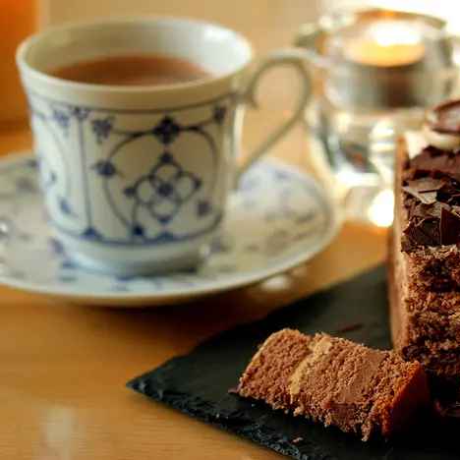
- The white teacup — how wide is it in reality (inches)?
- 3.5 in
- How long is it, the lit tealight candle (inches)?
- 1.3 in
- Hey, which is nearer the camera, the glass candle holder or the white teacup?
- the white teacup
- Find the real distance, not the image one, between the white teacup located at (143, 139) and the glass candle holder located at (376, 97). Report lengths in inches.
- 5.1 in
